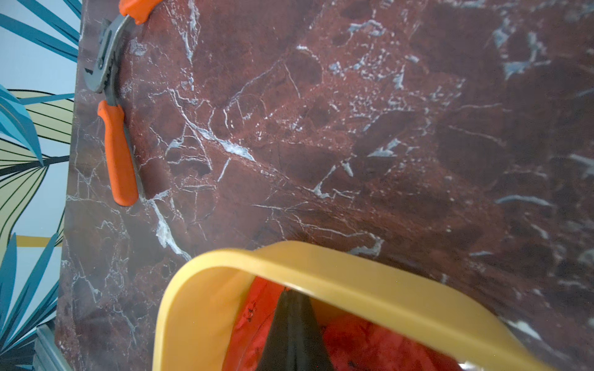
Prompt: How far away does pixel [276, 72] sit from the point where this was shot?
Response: About 5.7 inches.

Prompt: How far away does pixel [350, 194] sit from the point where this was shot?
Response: About 4.9 inches.

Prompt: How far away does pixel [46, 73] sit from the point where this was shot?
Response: About 11.9 inches.

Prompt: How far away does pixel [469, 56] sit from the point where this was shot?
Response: About 3.9 inches.

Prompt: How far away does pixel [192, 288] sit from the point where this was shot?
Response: About 3.8 inches.

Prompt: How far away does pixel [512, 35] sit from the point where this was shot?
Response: About 3.6 inches.

